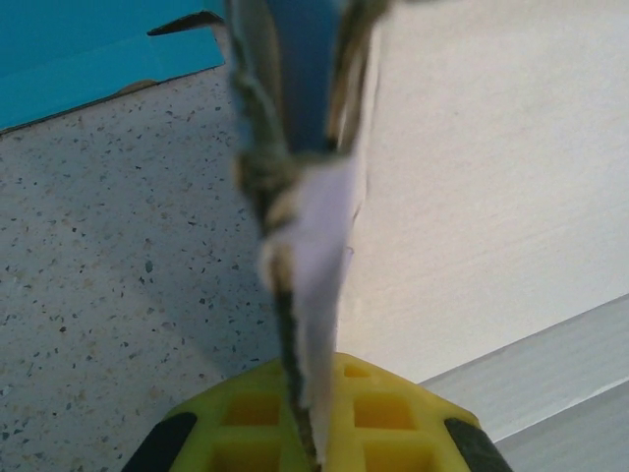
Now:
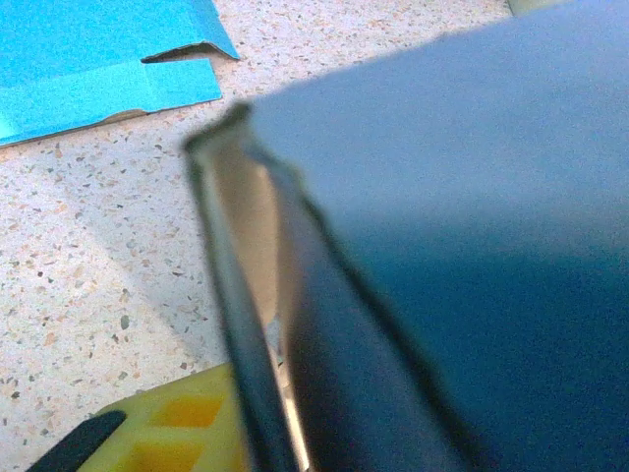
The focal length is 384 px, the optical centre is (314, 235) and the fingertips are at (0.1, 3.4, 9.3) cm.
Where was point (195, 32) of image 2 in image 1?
[195, 2]
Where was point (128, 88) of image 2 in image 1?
[136, 61]
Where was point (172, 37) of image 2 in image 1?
[174, 9]
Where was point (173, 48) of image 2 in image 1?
[176, 19]
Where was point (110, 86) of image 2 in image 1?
[119, 60]
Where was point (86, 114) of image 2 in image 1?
[101, 88]
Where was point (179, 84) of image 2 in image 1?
[184, 53]
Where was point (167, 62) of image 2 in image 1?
[172, 33]
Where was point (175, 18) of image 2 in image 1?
out of view
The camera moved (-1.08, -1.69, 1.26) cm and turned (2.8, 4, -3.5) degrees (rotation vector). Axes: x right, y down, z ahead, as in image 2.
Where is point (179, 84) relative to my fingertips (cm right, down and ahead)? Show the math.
In image 1: (184, 53)
Lens distortion: small
Without the rotation = (184, 53) rotated by (-2.8, -4, 3.5) degrees = (168, 63)
Parallax in y = 63 - 84 = -21 px
Pixels from centre = 63 - 235 = -172 px
Depth = (focal length * move down - pixels from centre * move ahead) / parallax = (384 * (-1.69) - (-172) * 1.26) / (-21) = (-648.96 - (-216.72)) / (-21) = -432.24 / (-21) = 20.6 cm
Right of the camera = (x - centre x) * depth / focal length = (179 - 314) * 20.6 / 384 = -7.2 cm
Down from the camera = (y - centre y) * depth / focal length = (84 - 235) * 20.6 / 384 = -8.1 cm
Offset = (right, down, depth) - fingertips = (-7.2, -8.1, 20.6) - (0.1, 3.4, 9.3) = (-7.3, -11.5, 11.3) cm
If I closed now, would that point be between the fingertips? no
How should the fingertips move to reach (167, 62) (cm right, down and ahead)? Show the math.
In image 1: (172, 33)
Lens distortion: small
Without the rotation = (172, 33) rotated by (-2.8, -4, 3.5) degrees = (157, 42)
Parallax in y = 42 - 62 = -20 px
Pixels from centre = 42 - 235 = -193 px
Depth = (focal length * move down - pixels from centre * move ahead) / parallax = (384 * (-1.69) - (-193) * 1.26) / (-20) = (-648.96 - (-243.18)) / (-20) = -405.78 / (-20) = 20.3 cm
Right of the camera = (x - centre x) * depth / focal length = (167 - 314) * 20.3 / 384 = -7.8 cm
Down from the camera = (y - centre y) * depth / focal length = (62 - 235) * 20.3 / 384 = -9.1 cm
Offset = (right, down, depth) - fingertips = (-7.8, -9.1, 20.3) - (0.1, 3.4, 9.3) = (-7.9, -12.5, 11.0) cm
If I closed now, would that point be between the fingertips? no
